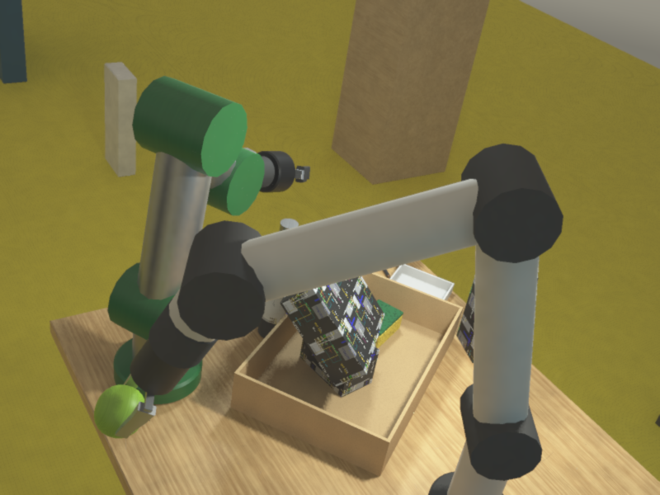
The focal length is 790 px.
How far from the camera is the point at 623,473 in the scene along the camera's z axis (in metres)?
1.263

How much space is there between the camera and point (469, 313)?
1439 millimetres

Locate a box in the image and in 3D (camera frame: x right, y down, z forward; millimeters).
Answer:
[337, 327], at (12, 118, 1173)

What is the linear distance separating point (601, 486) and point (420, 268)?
0.588 m

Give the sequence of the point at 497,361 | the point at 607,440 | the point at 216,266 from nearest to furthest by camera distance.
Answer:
the point at 216,266
the point at 497,361
the point at 607,440

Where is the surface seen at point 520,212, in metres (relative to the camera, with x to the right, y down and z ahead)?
(0.192, -0.035, 0.797)

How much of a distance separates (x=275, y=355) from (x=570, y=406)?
0.522m

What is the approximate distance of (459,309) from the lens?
4.708 ft

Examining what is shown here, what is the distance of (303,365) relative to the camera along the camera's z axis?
135.8 centimetres

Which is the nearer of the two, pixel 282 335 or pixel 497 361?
pixel 497 361

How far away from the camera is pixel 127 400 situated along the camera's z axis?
0.995 metres

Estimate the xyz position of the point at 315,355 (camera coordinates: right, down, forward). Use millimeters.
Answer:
(-22, 163, 1198)

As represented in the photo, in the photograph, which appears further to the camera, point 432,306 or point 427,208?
point 432,306

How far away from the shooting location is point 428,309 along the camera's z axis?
1.472 m

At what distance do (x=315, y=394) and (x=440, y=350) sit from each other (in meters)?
0.224

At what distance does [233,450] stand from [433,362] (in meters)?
0.358

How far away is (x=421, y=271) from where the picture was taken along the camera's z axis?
1.611 meters

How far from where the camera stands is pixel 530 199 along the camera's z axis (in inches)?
31.04
